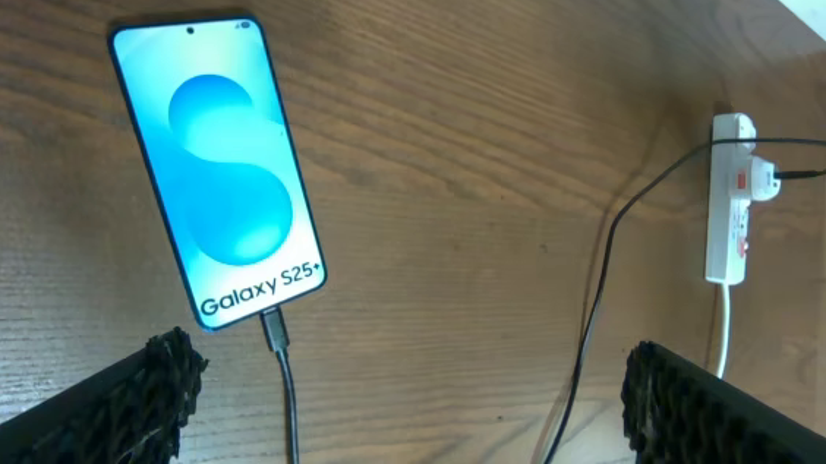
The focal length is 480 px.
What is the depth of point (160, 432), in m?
0.091
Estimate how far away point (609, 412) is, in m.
0.464
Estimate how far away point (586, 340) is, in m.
0.439
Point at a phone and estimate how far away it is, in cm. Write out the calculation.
Location: (194, 68)
Endpoints: (180, 21), (268, 306)
Size in the image = √((268 - 180)² + (306 - 21)²) = 298 px
True size ≈ 15.4 cm
Depth = focal length · true size / size in the image = 480 · 15.4 / 298 = 24.8 cm
